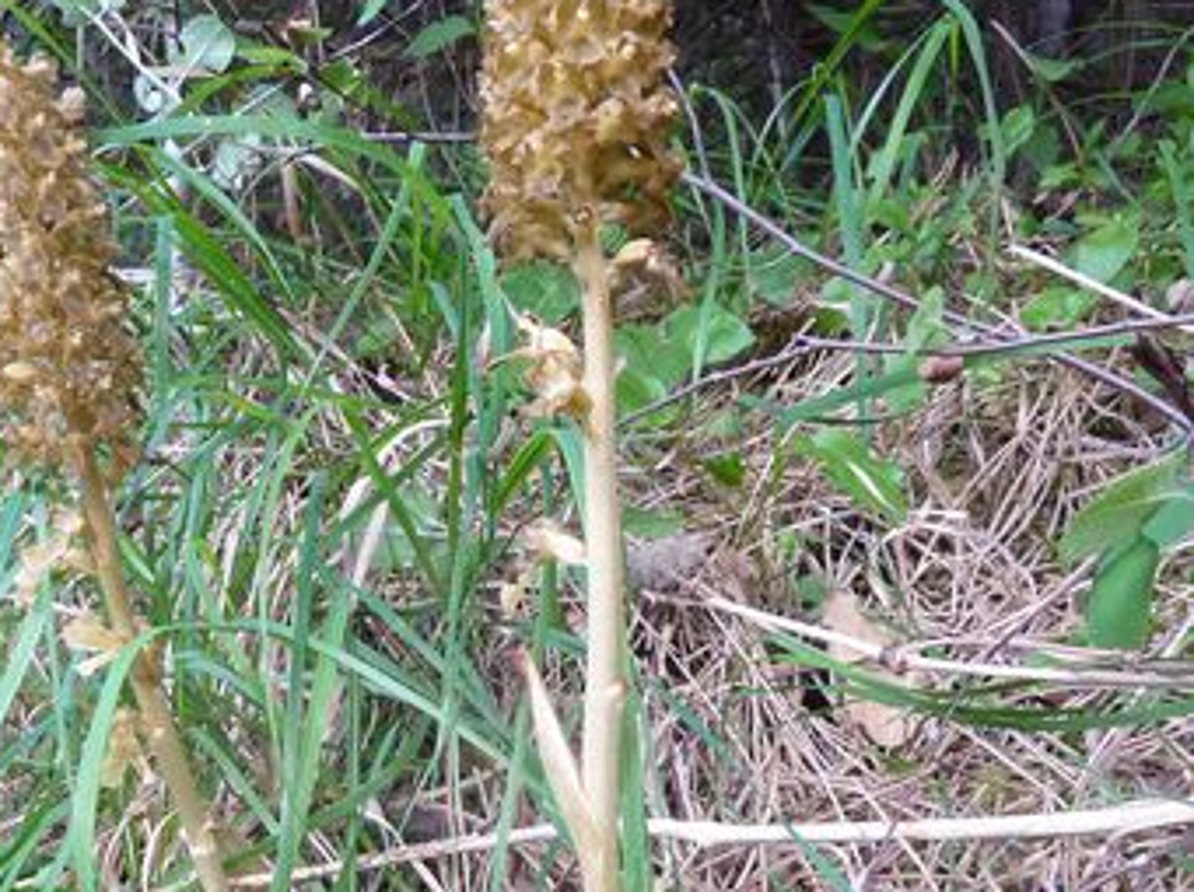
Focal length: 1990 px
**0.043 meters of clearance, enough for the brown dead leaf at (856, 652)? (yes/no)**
Yes.

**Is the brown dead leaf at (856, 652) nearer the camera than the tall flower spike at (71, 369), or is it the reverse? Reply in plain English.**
Comparing the brown dead leaf at (856, 652) and the tall flower spike at (71, 369), the smaller distance from the camera belongs to the tall flower spike.

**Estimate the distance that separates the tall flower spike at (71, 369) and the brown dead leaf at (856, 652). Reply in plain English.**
The distance from the tall flower spike at (71, 369) to the brown dead leaf at (856, 652) is 21.8 centimeters.

